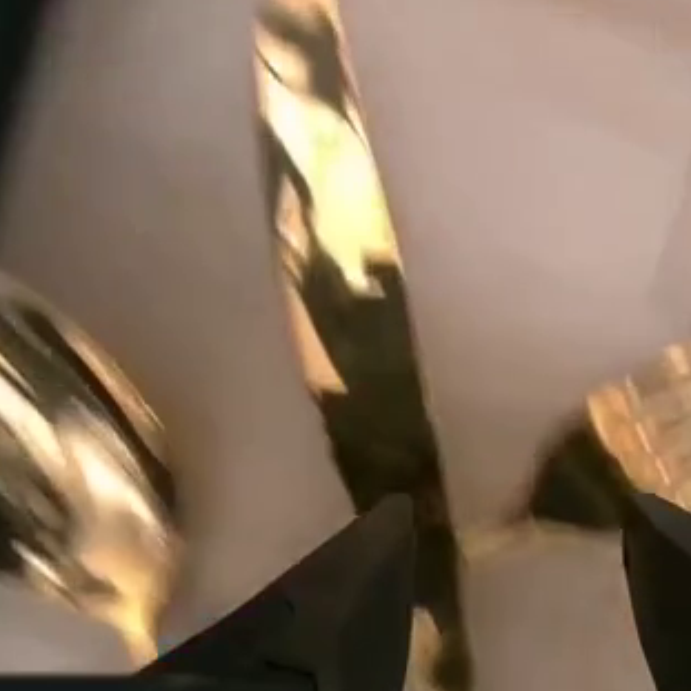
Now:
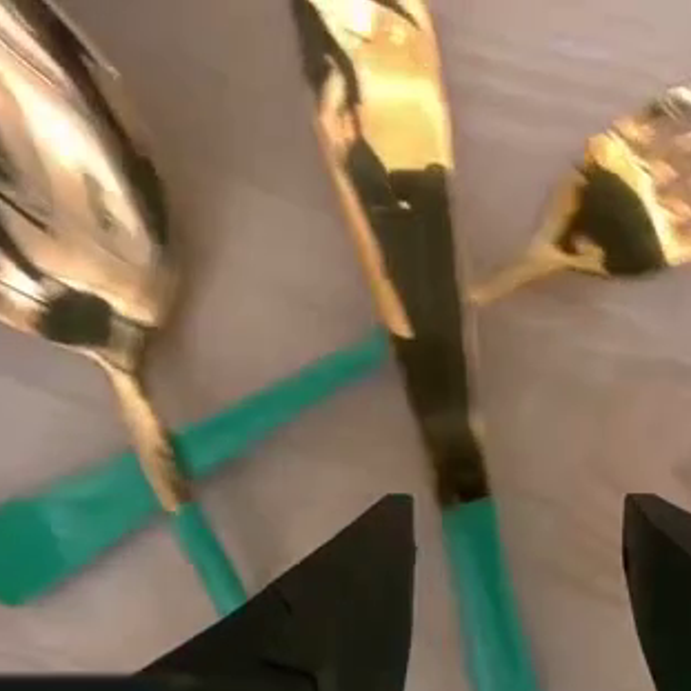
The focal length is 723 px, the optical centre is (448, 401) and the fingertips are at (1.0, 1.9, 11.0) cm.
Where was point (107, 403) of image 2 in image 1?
[119, 656]
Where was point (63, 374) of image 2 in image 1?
[77, 634]
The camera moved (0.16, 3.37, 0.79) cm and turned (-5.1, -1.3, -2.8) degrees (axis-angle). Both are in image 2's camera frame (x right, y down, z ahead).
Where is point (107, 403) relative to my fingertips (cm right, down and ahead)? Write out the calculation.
Match in image 1: (119, 656)
Lens distortion: small
Without the rotation = (119, 656) rotated by (5.1, 1.3, 2.8) degrees = (137, 568)
Parallax in y = 568 - 403 = 165 px
Pixels from centre = 568 - 401 = 167 px
Depth = (focal length · move down - pixels from centre · move ahead) / parallax = (723 · 3.37 - 167 · 0.79) / 165 = (2436.51 - 131.93) / 165 = 2304.58 / 165 = 14.0 cm
Right of the camera = (x - centre x) · depth / focal length = (107 - 448) · 14.0 / 723 = -6.6 cm
Down from the camera = (y - centre y) · depth / focal length = (403 - 401) · 14.0 / 723 = 0.0 cm
Offset = (right, down, depth) - fingertips = (-6.6, 0.0, 14.0) - (1.0, 1.9, 11.0) = (-7.6, -1.9, 3.0) cm
Would the fingertips close on that exact spot? no
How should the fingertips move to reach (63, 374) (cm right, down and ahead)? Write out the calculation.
Match in image 1: (77, 634)
Lens distortion: small
Without the rotation = (77, 634) rotated by (5.1, 1.3, 2.8) degrees = (97, 545)
Parallax in y = 545 - 374 = 171 px
Pixels from centre = 545 - 401 = 144 px
Depth = (focal length · move down - pixels from centre · move ahead) / parallax = (723 · 3.37 - 144 · 0.79) / 171 = (2436.51 - 113.76) / 171 = 2322.75 / 171 = 13.6 cm
Right of the camera = (x - centre x) · depth / focal length = (63 - 448) · 13.6 / 723 = -7.2 cm
Down from the camera = (y - centre y) · depth / focal length = (374 - 401) · 13.6 / 723 = -0.5 cm
Offset = (right, down, depth) - fingertips = (-7.2, -0.5, 13.6) - (1.0, 1.9, 11.0) = (-8.2, -2.4, 2.6) cm
Would the fingertips close on that exact spot? no
